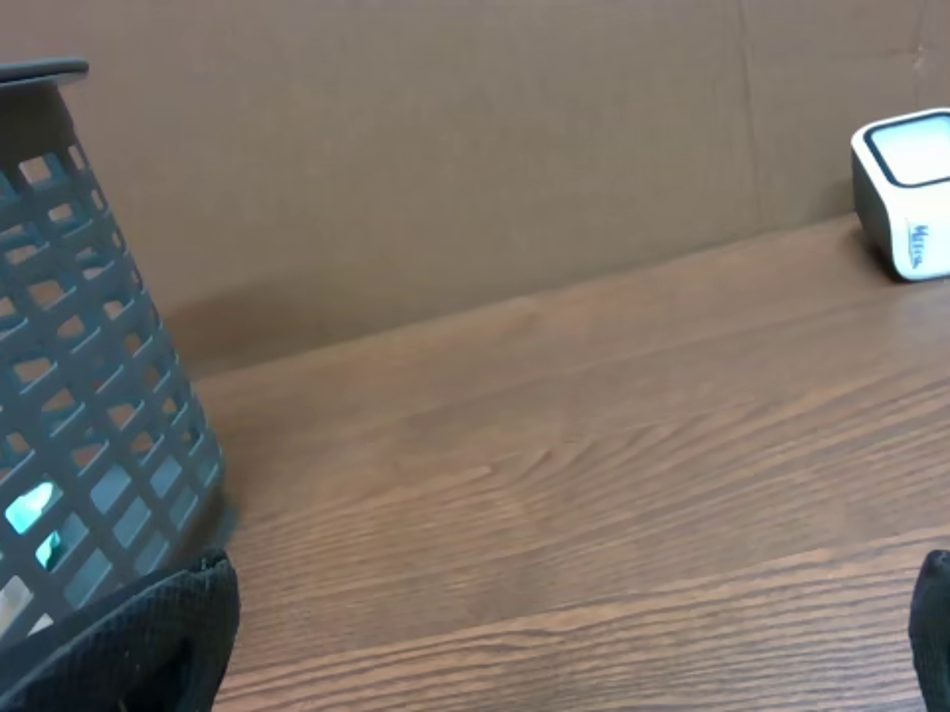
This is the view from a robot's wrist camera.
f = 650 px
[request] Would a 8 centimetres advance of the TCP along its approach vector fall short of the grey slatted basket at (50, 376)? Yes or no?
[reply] yes
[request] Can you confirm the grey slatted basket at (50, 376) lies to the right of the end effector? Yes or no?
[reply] no
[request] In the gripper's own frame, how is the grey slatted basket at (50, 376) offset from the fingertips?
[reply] 23.0 centimetres left, 6.0 centimetres down, 17.9 centimetres forward
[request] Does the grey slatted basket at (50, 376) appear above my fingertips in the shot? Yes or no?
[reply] yes
